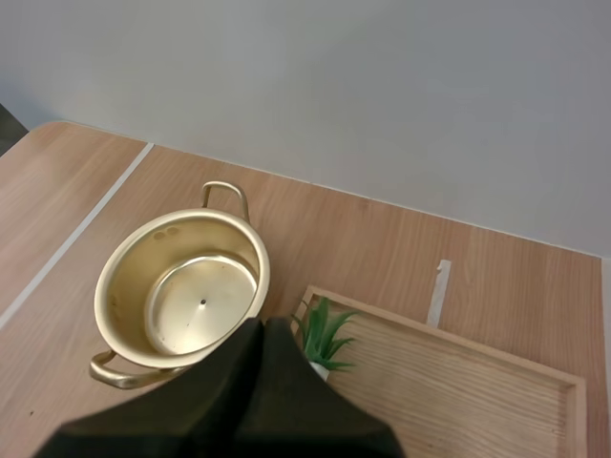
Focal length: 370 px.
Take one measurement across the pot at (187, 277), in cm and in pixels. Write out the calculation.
True size ≈ 16.2 cm
Edges: (103, 338), (257, 235)
Size in pixels = √((257 - 103)² + (338 - 235)²) = 185 px
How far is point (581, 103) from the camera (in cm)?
27.4
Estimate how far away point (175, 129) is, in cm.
51.1
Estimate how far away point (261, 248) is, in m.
0.356
